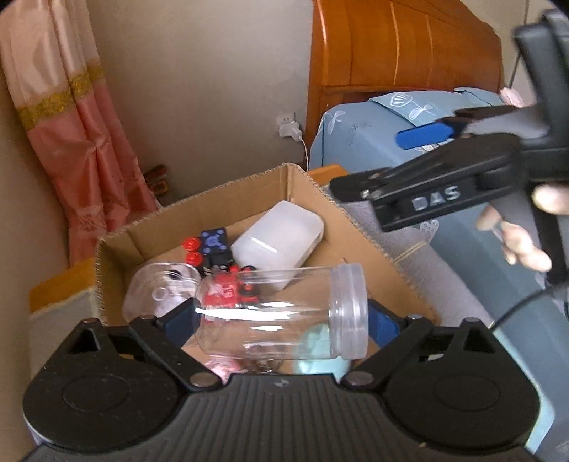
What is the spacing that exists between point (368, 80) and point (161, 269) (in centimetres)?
98.9

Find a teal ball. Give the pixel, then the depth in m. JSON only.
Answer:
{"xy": [316, 341], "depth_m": 0.117}

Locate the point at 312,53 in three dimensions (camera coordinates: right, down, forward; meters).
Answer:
(0.109, -0.660, 0.771)

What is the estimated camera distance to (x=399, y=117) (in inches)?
32.93

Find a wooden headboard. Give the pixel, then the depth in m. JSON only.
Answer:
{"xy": [391, 46], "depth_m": 0.783}

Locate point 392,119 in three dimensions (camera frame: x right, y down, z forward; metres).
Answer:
(0.396, -0.428, 0.823)

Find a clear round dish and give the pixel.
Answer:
(160,287)

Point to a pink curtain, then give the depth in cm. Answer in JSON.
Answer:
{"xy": [71, 141], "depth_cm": 42.7}

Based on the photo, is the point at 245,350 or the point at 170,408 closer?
the point at 170,408

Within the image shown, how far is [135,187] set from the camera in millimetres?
691

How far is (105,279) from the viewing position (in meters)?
0.221

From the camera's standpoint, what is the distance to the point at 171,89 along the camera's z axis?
2.453 ft

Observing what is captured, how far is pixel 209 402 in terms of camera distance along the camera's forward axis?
50 millimetres

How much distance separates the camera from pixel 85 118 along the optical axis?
1.383 feet

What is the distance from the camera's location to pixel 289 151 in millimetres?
1187

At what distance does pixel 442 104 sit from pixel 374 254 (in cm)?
93.7

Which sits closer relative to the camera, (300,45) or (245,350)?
(245,350)

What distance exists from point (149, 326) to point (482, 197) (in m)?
0.147

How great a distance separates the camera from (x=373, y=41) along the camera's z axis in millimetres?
746

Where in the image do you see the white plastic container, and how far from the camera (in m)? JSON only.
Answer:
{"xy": [277, 241], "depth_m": 0.262}

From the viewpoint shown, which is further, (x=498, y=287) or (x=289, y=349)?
(x=498, y=287)

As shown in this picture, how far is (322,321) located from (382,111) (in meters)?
0.961

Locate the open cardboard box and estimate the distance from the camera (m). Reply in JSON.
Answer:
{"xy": [199, 202], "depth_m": 0.289}
